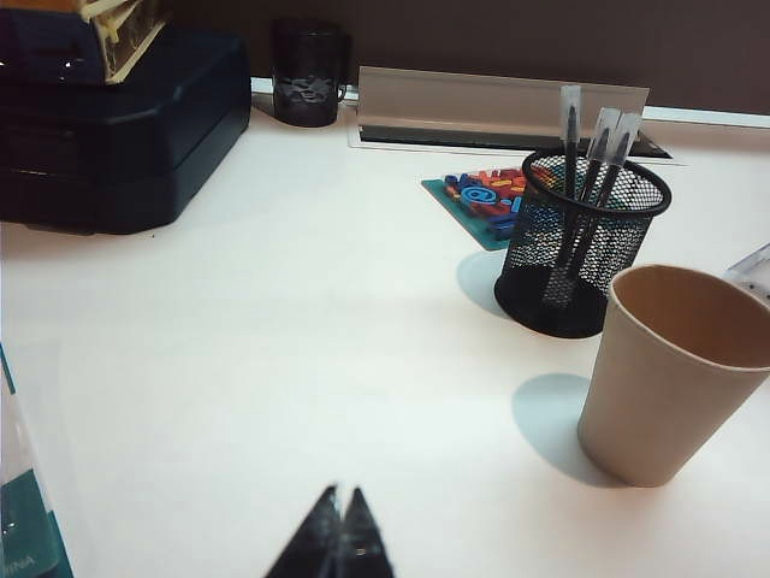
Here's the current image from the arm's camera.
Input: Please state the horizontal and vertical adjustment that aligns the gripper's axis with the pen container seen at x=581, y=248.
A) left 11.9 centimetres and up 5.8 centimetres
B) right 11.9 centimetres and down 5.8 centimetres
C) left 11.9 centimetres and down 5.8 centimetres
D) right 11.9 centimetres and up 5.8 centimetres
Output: B) right 11.9 centimetres and down 5.8 centimetres
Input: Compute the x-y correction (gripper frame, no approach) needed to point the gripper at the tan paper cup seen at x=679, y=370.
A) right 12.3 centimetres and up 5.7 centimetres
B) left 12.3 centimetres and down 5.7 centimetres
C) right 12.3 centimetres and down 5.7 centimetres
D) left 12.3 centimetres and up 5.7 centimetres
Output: C) right 12.3 centimetres and down 5.7 centimetres
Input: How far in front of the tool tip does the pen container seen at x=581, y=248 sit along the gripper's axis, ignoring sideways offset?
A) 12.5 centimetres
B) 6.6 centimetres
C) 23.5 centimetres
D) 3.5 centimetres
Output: C) 23.5 centimetres
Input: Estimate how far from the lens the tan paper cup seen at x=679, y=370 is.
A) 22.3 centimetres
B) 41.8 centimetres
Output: A) 22.3 centimetres
